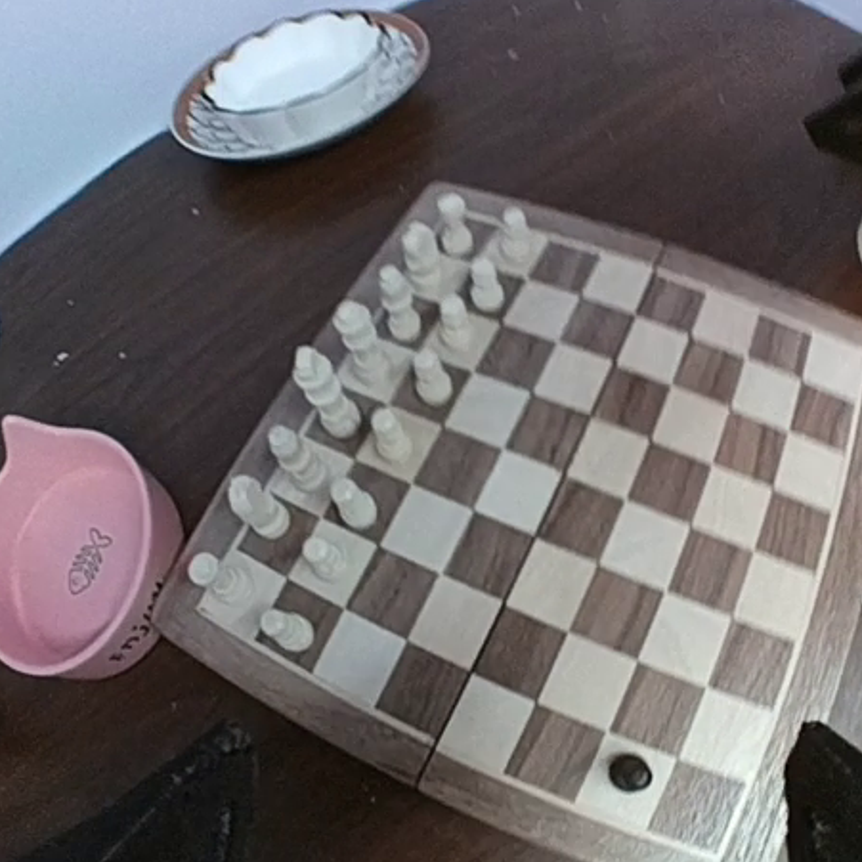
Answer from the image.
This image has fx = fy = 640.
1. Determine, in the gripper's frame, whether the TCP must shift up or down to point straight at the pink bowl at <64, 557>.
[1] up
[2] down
[2]
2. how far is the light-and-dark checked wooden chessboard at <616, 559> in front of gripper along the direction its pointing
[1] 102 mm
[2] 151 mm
[2]
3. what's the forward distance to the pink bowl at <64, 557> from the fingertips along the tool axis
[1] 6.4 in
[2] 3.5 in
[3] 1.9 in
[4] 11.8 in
[1]
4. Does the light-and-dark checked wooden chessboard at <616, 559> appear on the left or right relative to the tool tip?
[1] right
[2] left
[1]
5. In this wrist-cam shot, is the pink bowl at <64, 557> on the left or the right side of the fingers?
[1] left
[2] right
[1]
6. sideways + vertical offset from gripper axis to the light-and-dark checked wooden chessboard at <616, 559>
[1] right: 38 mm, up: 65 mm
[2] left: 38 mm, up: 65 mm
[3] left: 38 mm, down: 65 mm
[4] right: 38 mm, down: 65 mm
[4]
